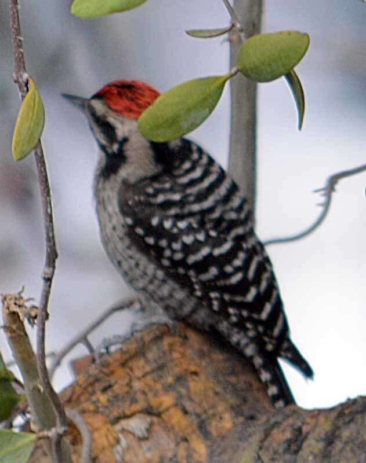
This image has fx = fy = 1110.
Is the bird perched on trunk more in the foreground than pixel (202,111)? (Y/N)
N.

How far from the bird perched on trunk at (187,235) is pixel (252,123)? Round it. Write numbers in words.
Six centimetres.

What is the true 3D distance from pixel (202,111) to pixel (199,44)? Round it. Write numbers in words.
Twenty-seven centimetres.

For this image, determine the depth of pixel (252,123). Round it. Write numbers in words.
Fifty centimetres.

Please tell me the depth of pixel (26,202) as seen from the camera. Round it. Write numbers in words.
Fifty-seven centimetres.

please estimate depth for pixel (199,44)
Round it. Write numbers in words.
Fifty-seven centimetres.

